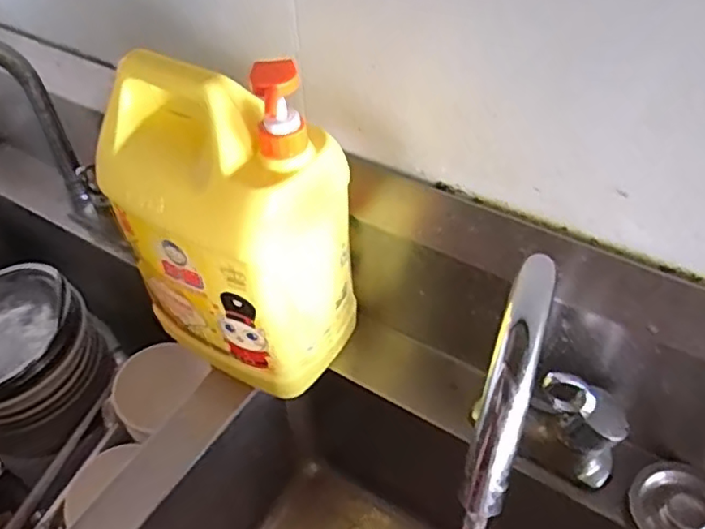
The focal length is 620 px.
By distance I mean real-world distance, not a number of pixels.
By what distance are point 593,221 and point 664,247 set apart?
0.053 metres

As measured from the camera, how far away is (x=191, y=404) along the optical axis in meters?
0.597

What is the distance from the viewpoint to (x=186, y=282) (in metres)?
0.511

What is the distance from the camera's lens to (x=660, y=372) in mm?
471

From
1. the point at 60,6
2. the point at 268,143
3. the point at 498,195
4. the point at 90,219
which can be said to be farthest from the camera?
the point at 60,6

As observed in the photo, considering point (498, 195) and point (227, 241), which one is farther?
point (498, 195)

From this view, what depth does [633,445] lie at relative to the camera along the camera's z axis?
0.519 metres

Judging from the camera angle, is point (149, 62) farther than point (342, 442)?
No

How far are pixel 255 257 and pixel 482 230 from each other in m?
0.194

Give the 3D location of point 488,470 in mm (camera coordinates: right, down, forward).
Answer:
(70, 105, 318)

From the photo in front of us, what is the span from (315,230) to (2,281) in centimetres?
51.4

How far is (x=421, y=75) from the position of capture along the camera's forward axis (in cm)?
48.5

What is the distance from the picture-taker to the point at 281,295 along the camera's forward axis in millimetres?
486

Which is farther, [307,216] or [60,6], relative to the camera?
[60,6]

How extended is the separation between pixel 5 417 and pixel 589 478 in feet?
2.048

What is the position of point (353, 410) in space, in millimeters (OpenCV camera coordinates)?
(1, 188, 802)

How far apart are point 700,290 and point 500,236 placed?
0.150m

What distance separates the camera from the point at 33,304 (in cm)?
78.0

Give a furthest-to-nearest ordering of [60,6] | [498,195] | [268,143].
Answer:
[60,6], [498,195], [268,143]

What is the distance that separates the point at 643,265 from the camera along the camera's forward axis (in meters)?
0.468

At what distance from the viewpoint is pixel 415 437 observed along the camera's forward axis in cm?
79.1

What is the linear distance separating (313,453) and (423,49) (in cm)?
50.0

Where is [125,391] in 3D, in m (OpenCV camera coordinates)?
(-0.261, 0.146, 0.716)
